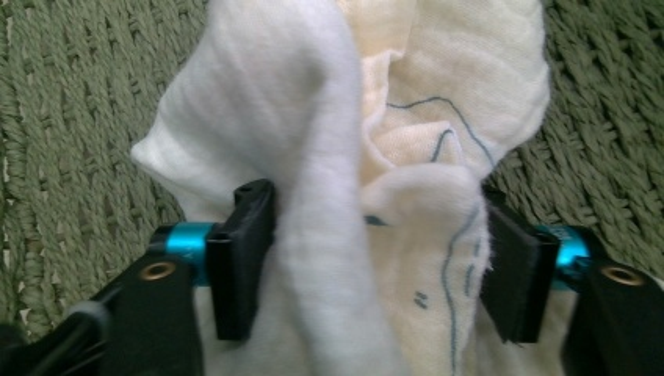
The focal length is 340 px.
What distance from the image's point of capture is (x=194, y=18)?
5.40 inches

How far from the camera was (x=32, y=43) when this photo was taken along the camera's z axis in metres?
0.145

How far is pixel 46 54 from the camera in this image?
0.471 ft

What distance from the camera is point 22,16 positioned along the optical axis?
0.147 meters

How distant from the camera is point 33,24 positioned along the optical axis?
0.146 meters
